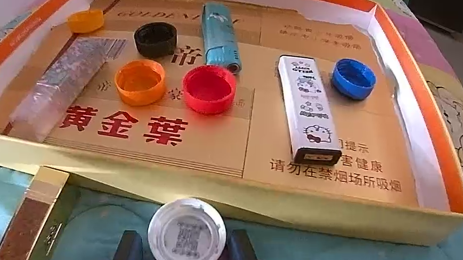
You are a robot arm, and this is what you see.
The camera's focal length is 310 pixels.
width of the red cap located at (208, 86)?
1.2 in, roughly.
What's the depth to the red cap located at (208, 86)?
The camera is 7.2 in from the red cap located at (208, 86).
Tell me the distance from the viewpoint to the white cap located at (186, 230).
Maybe 4.9 in.
